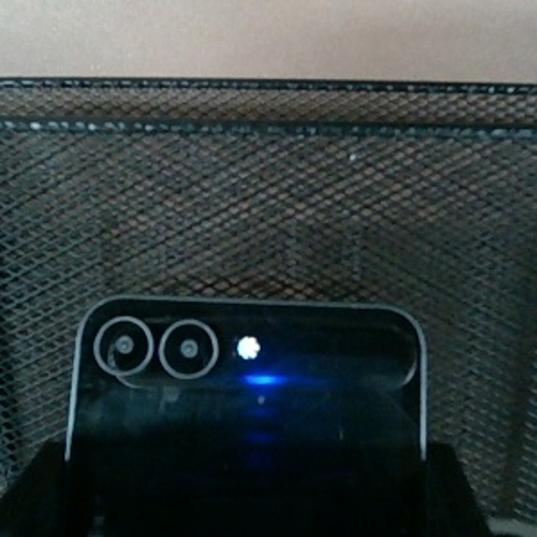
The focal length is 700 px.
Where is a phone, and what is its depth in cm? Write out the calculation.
Pixel: (245, 507)
Edges: (67, 471), (422, 471)
Size in the image = 422 − 67 = 355 px
Physical size ≈ 7.3 cm
Depth = focal length × physical size ÷ size in the image = 700 × 7.3 ÷ 355 = 14.4 cm
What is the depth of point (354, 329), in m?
0.15
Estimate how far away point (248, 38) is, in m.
0.21
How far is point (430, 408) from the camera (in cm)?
24.6
